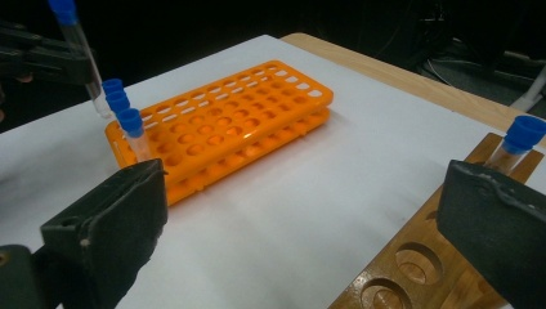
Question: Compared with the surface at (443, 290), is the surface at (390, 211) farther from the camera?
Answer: yes

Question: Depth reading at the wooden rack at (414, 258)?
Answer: 150 millimetres

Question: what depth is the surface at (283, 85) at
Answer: 356 millimetres

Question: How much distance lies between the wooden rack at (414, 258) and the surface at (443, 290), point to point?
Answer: 20 millimetres

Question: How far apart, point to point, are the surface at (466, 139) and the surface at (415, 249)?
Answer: 245 millimetres

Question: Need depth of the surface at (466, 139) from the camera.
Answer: 332 millimetres

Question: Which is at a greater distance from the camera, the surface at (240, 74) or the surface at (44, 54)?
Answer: the surface at (240, 74)

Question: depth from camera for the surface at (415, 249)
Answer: 153 millimetres

